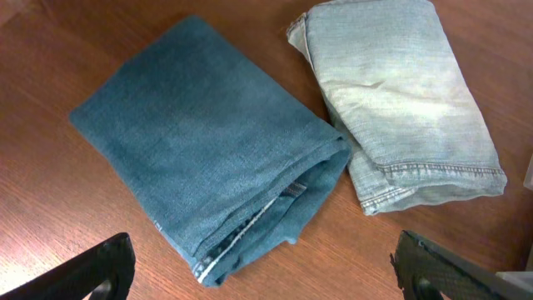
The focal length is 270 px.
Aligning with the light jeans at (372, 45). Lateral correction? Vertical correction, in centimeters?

To aim the arm at the light jeans at (372, 45), jog it 11.6 centimeters right and 4.6 centimeters up.

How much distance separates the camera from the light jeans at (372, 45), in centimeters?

The light jeans at (372, 45) sits 29.5 centimeters from the camera.

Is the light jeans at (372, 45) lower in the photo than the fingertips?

No.

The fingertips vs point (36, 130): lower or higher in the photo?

The fingertips are lower in the photo.

